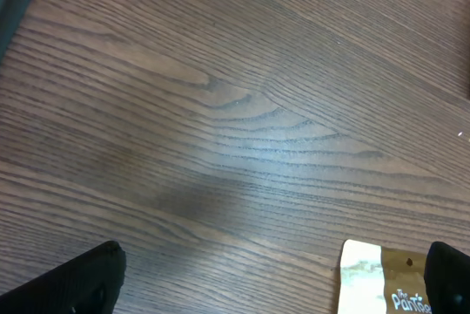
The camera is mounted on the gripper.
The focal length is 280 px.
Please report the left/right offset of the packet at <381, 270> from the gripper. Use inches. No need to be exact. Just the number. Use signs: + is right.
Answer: 4
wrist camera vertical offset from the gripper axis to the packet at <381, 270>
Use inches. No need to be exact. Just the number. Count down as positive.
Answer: 6
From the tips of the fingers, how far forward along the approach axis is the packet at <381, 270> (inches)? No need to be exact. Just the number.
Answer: 5
